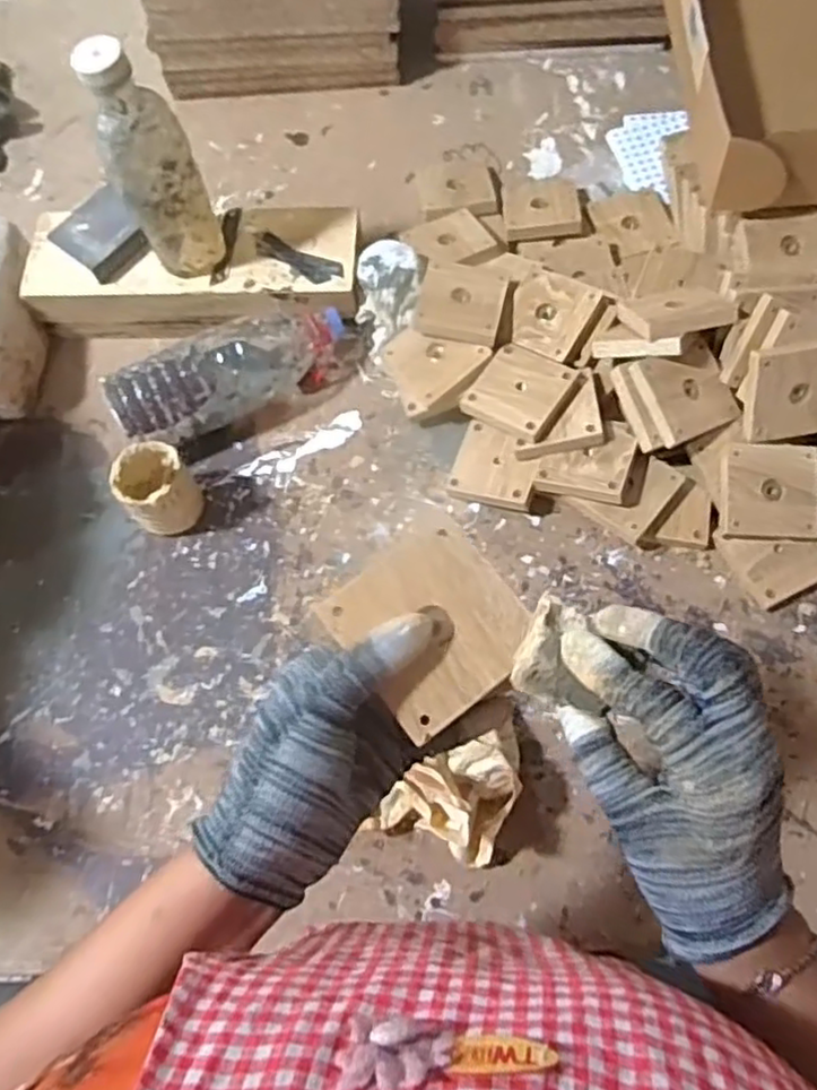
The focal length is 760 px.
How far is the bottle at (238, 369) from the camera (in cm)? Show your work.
Edges: (115, 420), (345, 326)
Real size ≈ 24.4 cm
Size in pixels = sqrt((345 - 115)^2 + (420 - 326)^2) = 248 px
Depth = focal length * real size / size in pixels = 760 * 24.4 / 248 = 74.8 cm
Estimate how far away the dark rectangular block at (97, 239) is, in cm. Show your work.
Edges: (55, 246), (117, 192)
Real size ≈ 8.2 cm
Size in pixels = sqrt((117 - 55)^2 + (246 - 192)^2) = 82 px
Depth = focal length * real size / size in pixels = 760 * 8.2 / 82 = 76.0 cm
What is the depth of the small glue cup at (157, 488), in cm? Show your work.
Edges: (127, 445), (185, 532)
Real size ≈ 9.7 cm
Size in pixels = sqrt((185 - 127)^2 + (532 - 445)^2) = 105 px
Depth = focal length * real size / size in pixels = 760 * 9.7 / 105 = 70.2 cm
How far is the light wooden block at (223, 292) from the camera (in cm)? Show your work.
Edges: (23, 275), (356, 266)
Real size ≈ 35.3 cm
Size in pixels = sqrt((356 - 23)^2 + (275 - 266)^2) = 333 px
Depth = focal length * real size / size in pixels = 760 * 35.3 / 333 = 80.6 cm
